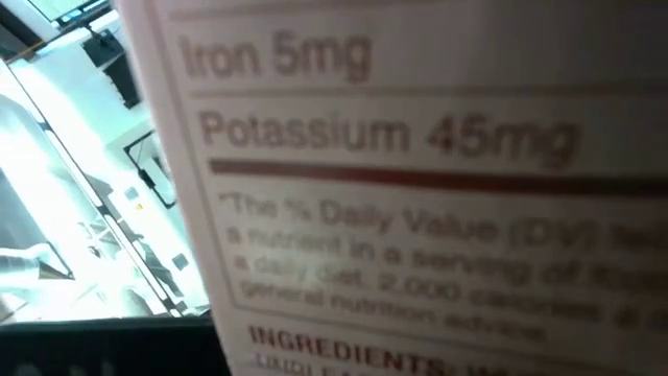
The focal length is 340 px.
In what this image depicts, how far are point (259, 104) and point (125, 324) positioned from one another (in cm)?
2.7

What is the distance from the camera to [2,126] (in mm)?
1943

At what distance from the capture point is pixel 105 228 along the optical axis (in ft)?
6.84

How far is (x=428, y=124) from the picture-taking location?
0.076ft

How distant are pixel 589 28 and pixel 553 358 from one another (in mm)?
23

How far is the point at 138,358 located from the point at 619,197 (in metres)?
0.05

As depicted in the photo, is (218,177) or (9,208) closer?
(218,177)

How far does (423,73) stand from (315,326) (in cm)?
2.3

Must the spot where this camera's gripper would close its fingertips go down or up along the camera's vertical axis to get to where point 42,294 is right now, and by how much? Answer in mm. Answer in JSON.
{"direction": "down", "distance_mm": 574}

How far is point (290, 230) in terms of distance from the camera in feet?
0.09

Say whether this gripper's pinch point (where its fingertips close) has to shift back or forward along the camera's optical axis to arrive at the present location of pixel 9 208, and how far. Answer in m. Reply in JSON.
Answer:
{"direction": "forward", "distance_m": 1.814}

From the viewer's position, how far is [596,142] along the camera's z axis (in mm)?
21

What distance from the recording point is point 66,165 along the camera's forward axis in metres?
2.04

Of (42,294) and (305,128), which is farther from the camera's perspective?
(42,294)

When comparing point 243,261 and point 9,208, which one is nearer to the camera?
point 243,261

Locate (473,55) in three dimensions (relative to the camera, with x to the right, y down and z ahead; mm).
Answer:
(9, -9, 22)

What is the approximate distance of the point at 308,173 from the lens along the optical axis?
0.03 meters

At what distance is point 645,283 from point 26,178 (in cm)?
267.1

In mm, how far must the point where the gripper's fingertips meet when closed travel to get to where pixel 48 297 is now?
2579

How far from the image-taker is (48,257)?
77.33 inches

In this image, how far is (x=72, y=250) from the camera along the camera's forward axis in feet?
6.62

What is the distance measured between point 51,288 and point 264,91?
262.5 centimetres

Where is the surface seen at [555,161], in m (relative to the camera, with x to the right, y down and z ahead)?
(0.014, -0.002, 0.022)

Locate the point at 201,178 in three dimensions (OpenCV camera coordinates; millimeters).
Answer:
(-12, -1, 30)

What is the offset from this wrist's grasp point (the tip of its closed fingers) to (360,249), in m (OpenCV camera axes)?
(-0.008, -0.015, -0.083)
